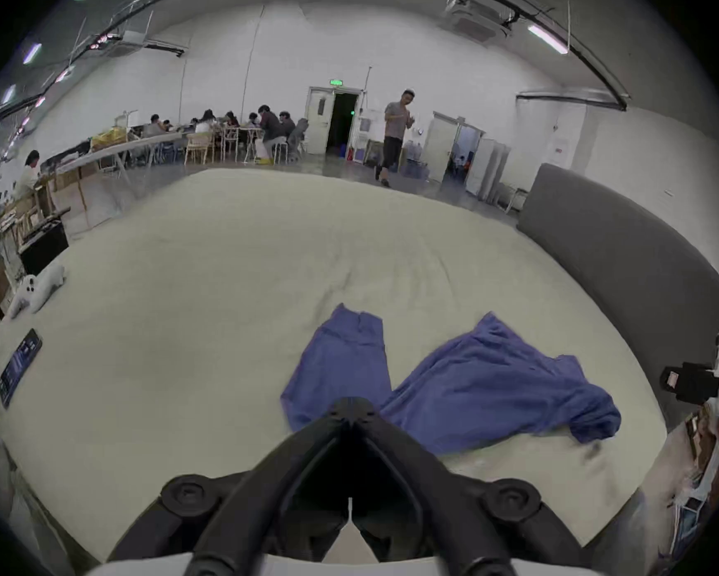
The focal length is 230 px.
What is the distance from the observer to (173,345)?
228mm

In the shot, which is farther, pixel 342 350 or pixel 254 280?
pixel 254 280

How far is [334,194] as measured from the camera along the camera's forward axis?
0.874 m

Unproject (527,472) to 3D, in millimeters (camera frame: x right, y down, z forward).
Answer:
(214, 227, 181)

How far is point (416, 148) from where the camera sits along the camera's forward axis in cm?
574.4

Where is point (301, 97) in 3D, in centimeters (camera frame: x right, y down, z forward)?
(-159.5, -548.8, 516.7)

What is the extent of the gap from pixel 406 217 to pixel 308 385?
2.379 feet

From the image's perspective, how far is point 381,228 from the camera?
670 millimetres

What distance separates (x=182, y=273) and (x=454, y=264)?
618 millimetres

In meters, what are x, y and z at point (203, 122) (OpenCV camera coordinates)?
(-3.090, -3.385, 3.269)

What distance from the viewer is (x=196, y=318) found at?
0.891 ft

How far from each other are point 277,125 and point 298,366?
4.920m

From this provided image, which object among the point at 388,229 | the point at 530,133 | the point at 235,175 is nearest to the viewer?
the point at 388,229

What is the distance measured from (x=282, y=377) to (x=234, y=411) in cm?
6.7

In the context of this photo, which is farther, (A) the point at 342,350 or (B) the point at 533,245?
(B) the point at 533,245

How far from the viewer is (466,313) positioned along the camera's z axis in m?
0.422

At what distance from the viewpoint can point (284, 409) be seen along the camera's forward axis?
211 millimetres

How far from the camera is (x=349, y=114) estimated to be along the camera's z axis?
573.2cm

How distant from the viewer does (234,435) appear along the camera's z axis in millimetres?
174

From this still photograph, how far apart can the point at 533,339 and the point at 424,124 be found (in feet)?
24.201

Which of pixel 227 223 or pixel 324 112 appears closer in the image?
pixel 227 223

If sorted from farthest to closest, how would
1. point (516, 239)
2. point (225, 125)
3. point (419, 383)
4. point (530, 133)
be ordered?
point (530, 133)
point (225, 125)
point (516, 239)
point (419, 383)

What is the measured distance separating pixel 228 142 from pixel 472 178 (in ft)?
21.972
